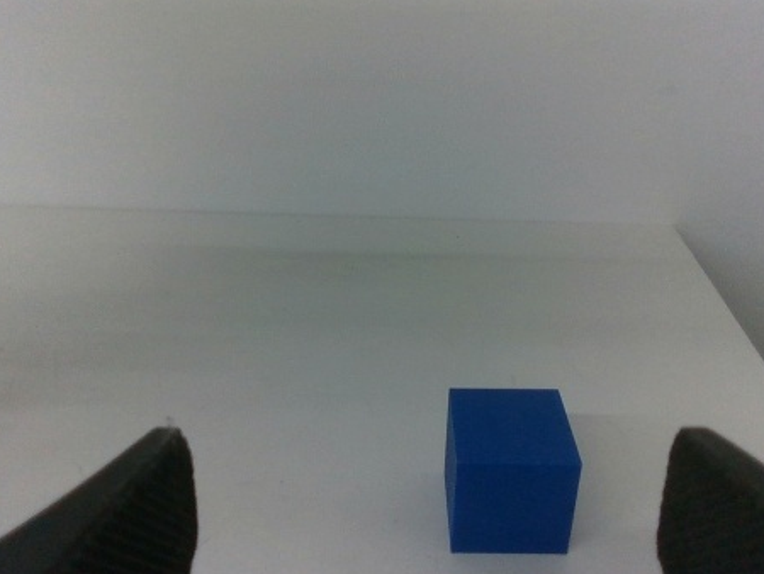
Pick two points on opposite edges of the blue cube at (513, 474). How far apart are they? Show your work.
Actual size ≈ 6.8 cm
Edge pixels: (513, 389), (513, 552)
Size in pixels = 552 − 389 = 163 px
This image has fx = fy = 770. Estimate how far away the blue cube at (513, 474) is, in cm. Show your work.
Distance from the camera = focal length × actual size / size in pixels = 770 × 6.8 / 163 = 32.1 cm
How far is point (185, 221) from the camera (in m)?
0.636
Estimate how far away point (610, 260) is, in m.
0.584
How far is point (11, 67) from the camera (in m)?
0.601
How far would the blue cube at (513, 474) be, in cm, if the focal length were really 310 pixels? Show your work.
Distance from the camera = focal length × actual size / size in pixels = 310 × 6.8 / 163 = 12.9 cm
